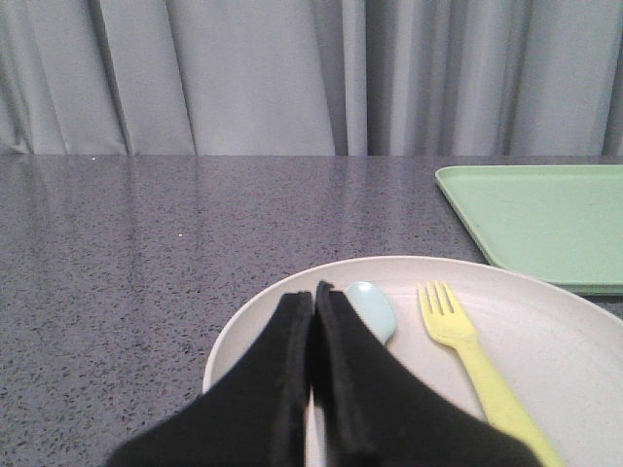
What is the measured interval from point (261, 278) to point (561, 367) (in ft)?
0.614

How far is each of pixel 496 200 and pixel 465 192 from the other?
0.116ft

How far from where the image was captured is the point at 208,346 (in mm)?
263

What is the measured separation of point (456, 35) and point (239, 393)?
24.75 inches

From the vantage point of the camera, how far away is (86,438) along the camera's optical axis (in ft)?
0.673

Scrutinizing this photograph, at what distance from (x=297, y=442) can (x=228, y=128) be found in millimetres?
605

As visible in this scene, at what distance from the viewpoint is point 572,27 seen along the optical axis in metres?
0.589

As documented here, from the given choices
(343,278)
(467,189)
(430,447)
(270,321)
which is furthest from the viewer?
(467,189)

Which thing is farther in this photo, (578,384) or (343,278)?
(343,278)

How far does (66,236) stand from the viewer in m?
0.406

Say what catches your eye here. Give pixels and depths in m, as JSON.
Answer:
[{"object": "pale blue spoon", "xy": [372, 307], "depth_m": 0.273}, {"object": "yellow fork", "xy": [467, 351], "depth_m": 0.244}, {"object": "cream-white plate", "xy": [584, 351], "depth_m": 0.244}]

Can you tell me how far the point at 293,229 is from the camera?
1.361 feet

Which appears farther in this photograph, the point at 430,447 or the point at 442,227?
the point at 442,227

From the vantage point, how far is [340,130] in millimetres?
649

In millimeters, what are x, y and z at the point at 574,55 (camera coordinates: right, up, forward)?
(327, 195, 600)

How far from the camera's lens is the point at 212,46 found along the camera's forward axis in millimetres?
607

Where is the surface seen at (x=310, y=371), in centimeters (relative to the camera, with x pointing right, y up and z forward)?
(0.0, -3.4, 10.2)

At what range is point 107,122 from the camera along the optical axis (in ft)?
2.122
